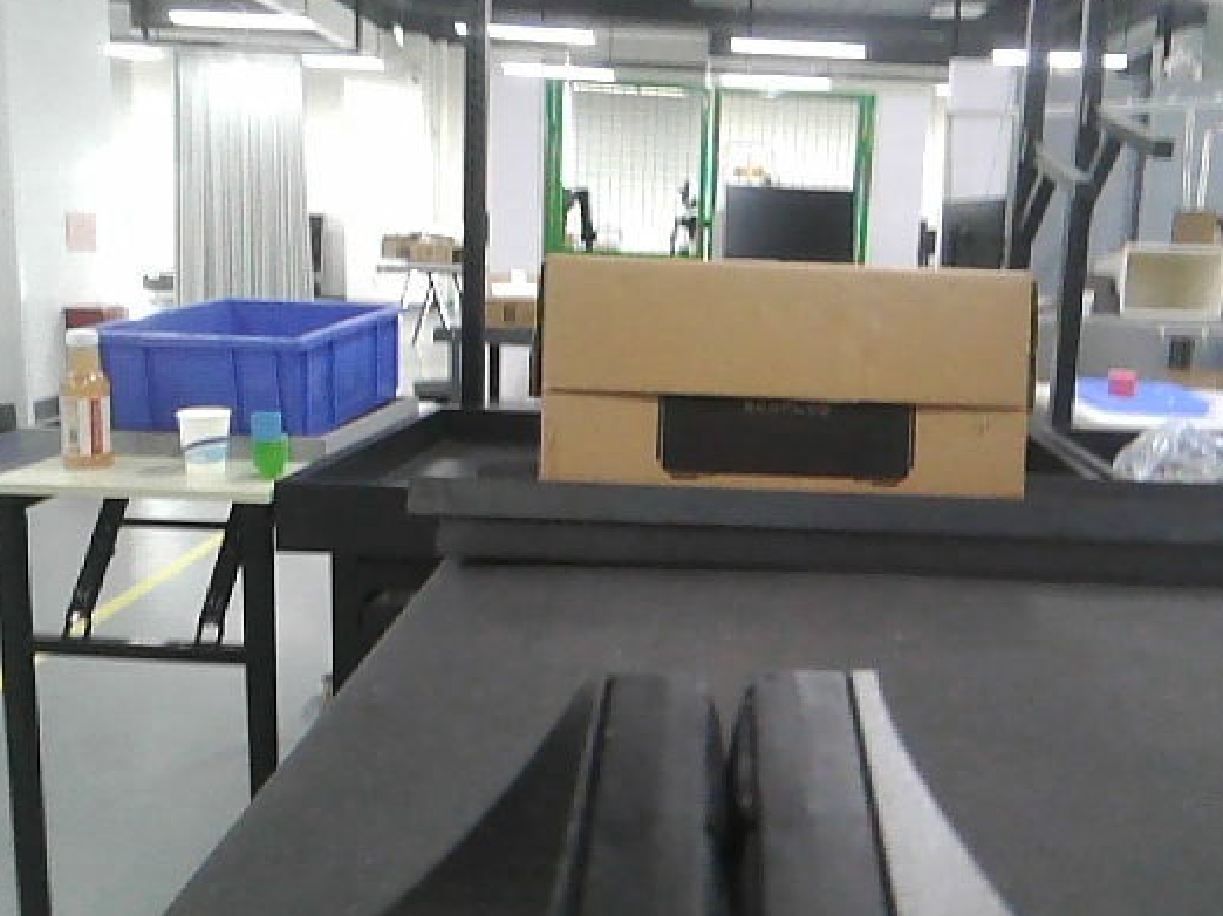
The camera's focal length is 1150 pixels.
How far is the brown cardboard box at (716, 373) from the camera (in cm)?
109.8
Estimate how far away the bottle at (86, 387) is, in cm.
166.7
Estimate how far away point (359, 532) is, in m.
1.541
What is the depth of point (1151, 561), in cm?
110.2
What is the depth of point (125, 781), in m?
2.399
